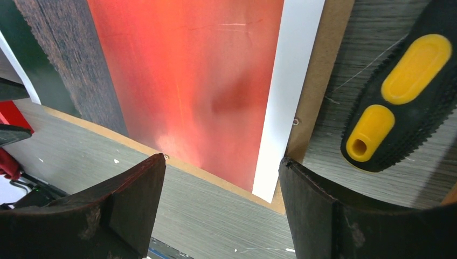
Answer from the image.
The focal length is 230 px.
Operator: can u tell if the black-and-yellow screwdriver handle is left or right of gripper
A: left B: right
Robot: B
